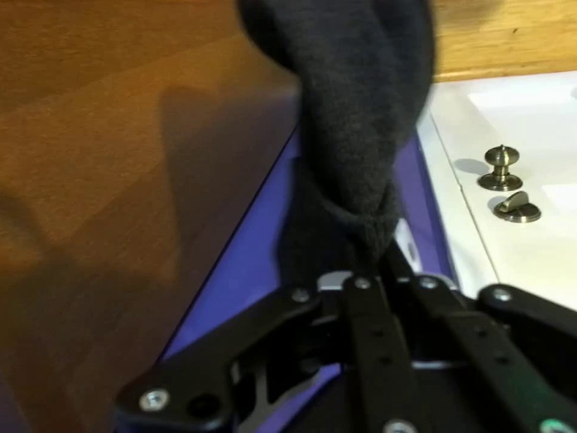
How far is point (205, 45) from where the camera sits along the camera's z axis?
1.871 feet

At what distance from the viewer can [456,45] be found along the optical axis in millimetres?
1456

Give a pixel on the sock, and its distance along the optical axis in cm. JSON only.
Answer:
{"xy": [359, 121], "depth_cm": 14.9}

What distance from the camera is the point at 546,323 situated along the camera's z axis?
108 mm

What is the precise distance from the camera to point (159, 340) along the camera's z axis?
17.22 inches

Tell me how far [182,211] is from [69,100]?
7.98 inches

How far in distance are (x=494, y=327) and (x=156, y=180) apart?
385 millimetres

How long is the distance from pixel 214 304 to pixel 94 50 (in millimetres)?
312

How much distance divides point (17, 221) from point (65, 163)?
0.190ft

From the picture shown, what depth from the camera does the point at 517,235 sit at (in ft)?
1.972

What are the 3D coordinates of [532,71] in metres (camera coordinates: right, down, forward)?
(0.806, -0.477, 1.455)

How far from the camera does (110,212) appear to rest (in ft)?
1.169

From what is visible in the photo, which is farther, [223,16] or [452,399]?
[223,16]

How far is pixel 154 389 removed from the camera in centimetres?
8.7

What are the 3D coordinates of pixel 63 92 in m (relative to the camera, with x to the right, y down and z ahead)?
(-0.154, -0.085, 0.302)

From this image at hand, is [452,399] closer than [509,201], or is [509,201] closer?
[452,399]

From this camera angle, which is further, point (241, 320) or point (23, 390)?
point (23, 390)

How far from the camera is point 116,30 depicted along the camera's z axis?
37.0 cm
